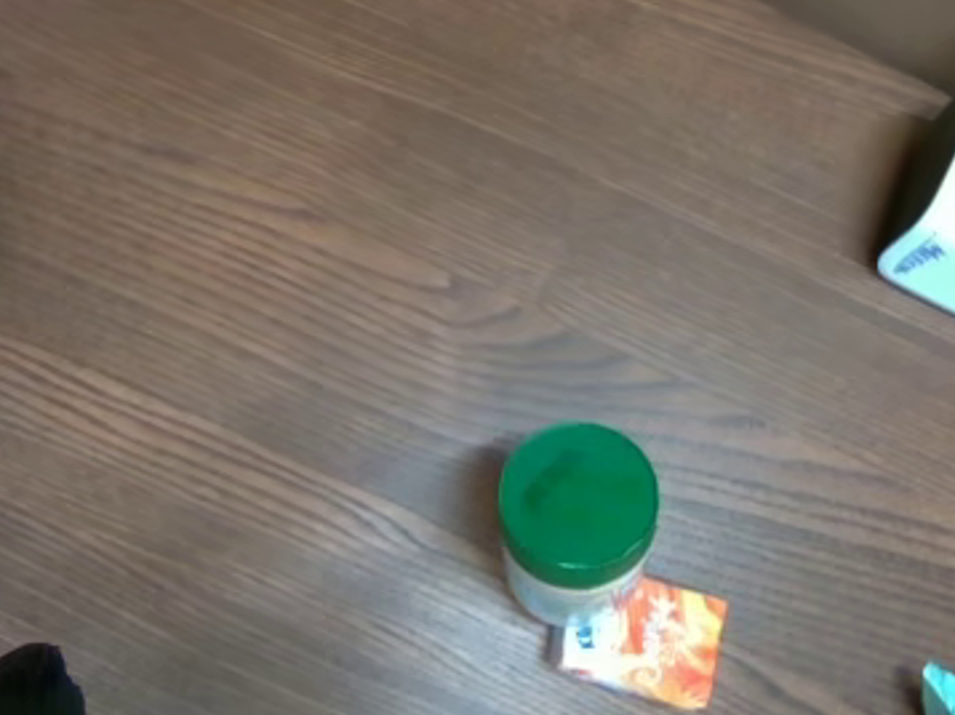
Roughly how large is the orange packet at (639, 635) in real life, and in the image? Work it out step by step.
True size ~ 6.5 cm
Edges: (584, 620), (715, 657)
Size in pixels = sqrt((715 - 584)**2 + (657 - 620)**2) = 136 px
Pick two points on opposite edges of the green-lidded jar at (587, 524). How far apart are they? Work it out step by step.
True size ~ 6.1 cm
Edges: (502, 524), (654, 524)
Size in pixels = 654 - 502 = 152 px
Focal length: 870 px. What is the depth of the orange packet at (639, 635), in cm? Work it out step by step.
Distance = focal length * true size / size in pixels = 870 * 6.5 / 136 = 41.6 cm
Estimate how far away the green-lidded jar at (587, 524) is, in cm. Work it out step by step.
Distance = focal length * true size / size in pixels = 870 * 6.1 / 152 = 34.9 cm
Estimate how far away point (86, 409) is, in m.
0.413
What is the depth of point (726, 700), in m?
0.432
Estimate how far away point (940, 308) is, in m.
0.506
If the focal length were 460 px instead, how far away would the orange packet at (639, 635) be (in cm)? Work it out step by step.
Distance = focal length * true size / size in pixels = 460 * 6.5 / 136 = 22.0 cm
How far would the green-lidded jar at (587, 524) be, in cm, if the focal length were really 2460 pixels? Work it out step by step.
Distance = focal length * true size / size in pixels = 2460 * 6.1 / 152 = 98.7 cm
